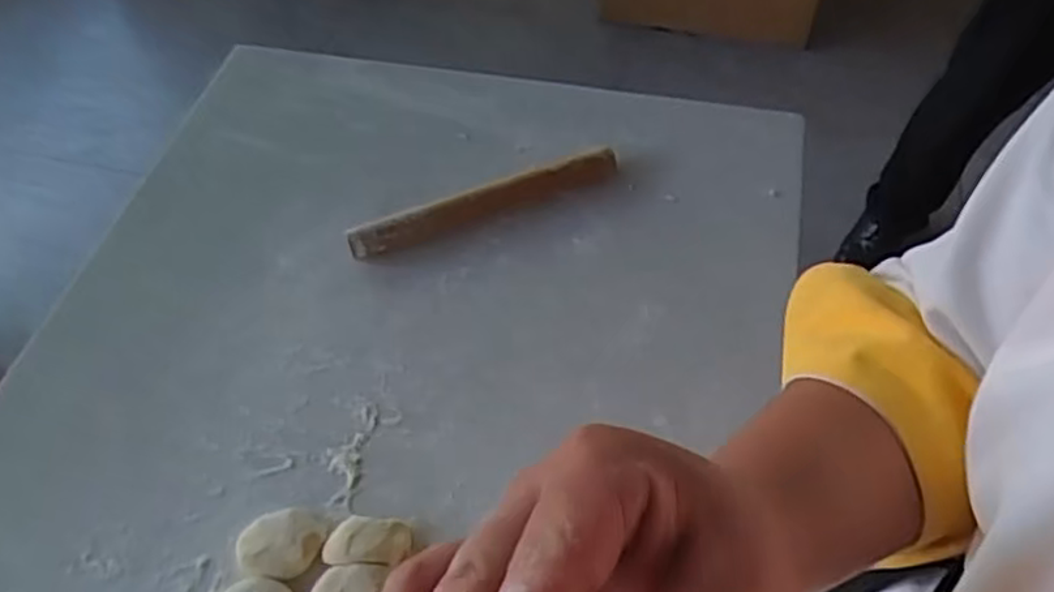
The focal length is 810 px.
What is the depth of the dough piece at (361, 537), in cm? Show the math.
Edge pixels: (324, 544), (413, 544)
True size ≈ 5.9 cm
Size in pixels = 413 − 324 = 89 px
Depth = focal length × true size / size in pixels = 810 × 5.9 / 89 = 53.7 cm
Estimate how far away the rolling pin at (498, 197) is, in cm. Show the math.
Edge pixels: (348, 249), (617, 159)
True size ≈ 24.8 cm
Size in pixels = √((617 − 348)² + (249 − 159)²) = 284 px
Depth = focal length × true size / size in pixels = 810 × 24.8 / 284 = 70.7 cm
